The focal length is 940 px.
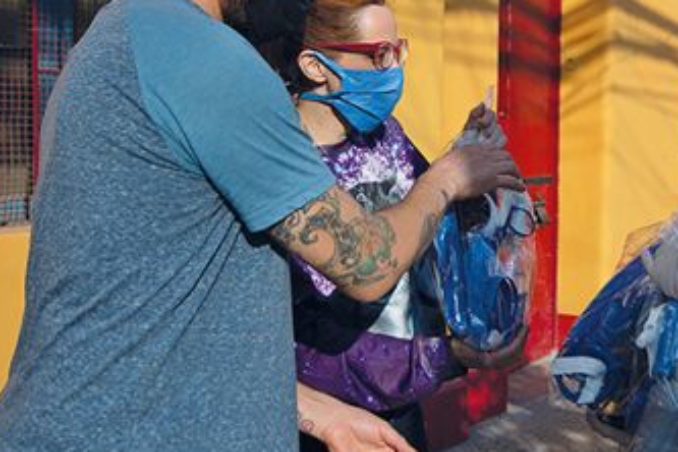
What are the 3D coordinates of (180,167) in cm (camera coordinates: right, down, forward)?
(-24, -9, 145)

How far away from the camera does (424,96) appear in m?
4.52

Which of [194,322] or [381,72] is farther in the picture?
[381,72]

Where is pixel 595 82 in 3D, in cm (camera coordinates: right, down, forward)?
(176, -98, 630)

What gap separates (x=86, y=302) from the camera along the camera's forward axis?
4.74ft

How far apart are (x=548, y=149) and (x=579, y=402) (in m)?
4.66

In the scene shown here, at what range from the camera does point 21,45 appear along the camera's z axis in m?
3.36

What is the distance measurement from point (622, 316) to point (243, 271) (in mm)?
838

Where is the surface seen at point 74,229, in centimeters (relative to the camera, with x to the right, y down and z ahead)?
(-39, 0, 145)

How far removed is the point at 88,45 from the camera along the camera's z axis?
149cm

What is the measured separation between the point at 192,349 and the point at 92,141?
345 millimetres

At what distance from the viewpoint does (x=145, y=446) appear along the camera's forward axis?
1469 millimetres

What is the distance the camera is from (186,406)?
1485 millimetres

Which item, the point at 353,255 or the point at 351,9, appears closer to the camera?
the point at 353,255

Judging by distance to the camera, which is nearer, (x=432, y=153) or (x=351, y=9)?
(x=351, y=9)

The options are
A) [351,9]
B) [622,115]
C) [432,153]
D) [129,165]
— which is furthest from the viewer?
[622,115]

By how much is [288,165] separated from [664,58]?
20.4 feet

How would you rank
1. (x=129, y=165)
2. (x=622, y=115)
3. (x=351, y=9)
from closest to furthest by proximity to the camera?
(x=129, y=165), (x=351, y=9), (x=622, y=115)

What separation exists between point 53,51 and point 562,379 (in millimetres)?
2319

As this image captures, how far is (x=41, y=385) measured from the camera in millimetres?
1477

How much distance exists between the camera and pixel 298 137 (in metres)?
1.48

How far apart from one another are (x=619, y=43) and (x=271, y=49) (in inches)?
182

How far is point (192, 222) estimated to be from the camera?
1.46 meters
